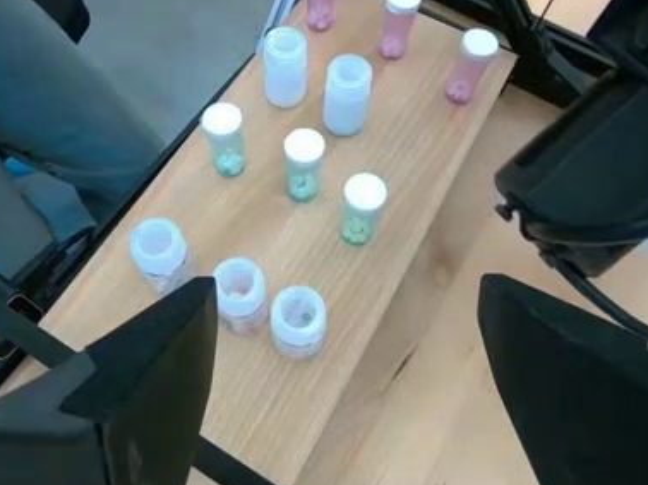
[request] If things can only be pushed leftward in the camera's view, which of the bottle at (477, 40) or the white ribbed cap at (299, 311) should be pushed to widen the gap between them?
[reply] the white ribbed cap
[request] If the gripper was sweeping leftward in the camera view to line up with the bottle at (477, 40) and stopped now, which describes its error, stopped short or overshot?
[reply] overshot
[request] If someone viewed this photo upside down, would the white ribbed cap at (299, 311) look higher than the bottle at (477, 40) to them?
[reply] yes
